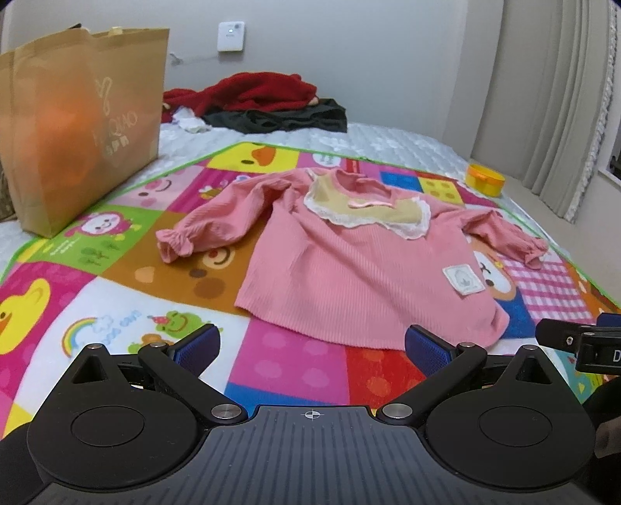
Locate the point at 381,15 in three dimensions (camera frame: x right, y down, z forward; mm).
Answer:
(341, -1186, 1037)

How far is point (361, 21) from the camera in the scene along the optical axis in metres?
1.065

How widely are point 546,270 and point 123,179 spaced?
90.1 centimetres

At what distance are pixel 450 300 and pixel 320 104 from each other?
3.420 feet

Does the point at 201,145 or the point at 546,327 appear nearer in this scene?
the point at 546,327

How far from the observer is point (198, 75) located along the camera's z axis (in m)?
1.222

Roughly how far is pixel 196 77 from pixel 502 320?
63.52 inches

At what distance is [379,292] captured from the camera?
33.8cm

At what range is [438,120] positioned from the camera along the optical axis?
1347 millimetres

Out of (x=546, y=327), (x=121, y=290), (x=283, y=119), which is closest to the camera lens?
(x=546, y=327)

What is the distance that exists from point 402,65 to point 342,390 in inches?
59.46

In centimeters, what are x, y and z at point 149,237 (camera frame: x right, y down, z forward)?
(-24.9, -2.9, 39.5)

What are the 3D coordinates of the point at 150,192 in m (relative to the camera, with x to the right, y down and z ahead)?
(-0.322, -0.128, 0.507)

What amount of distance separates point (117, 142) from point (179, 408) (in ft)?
1.987

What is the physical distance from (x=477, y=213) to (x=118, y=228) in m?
0.635

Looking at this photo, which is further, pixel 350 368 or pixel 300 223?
pixel 300 223

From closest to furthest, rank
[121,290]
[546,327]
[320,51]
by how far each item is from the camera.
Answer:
[546,327]
[121,290]
[320,51]

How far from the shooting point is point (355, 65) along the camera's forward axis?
3.977ft

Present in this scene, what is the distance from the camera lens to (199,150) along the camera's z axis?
2.406ft

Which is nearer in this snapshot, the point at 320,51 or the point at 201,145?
the point at 201,145

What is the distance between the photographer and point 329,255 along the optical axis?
0.382 meters

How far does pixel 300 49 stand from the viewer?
1168mm

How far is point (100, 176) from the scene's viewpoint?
1.433 feet
